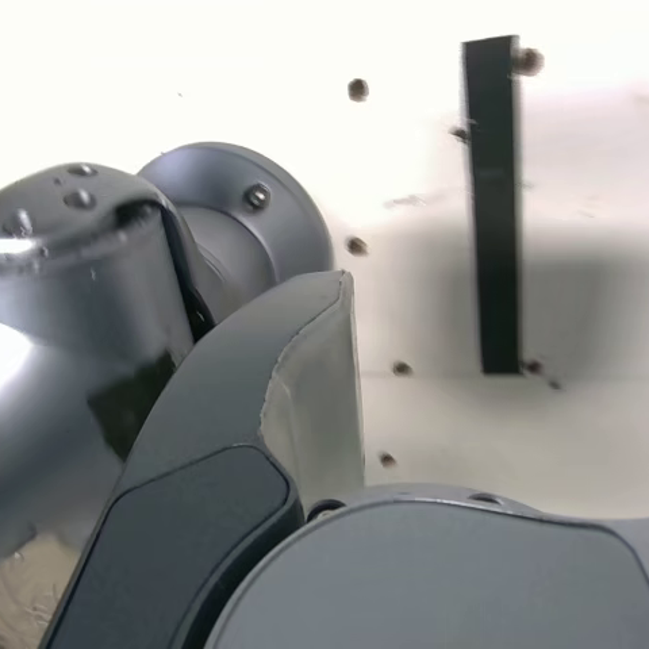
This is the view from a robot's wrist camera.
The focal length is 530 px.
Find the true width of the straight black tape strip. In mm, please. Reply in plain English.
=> roughly 19 millimetres
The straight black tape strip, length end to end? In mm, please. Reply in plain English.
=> My estimate is 148 millimetres.
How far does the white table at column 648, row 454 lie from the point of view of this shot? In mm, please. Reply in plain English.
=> Around 268 millimetres.
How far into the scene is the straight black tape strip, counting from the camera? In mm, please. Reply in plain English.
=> About 220 millimetres from the camera.
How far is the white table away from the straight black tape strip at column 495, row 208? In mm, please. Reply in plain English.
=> It's about 155 millimetres.
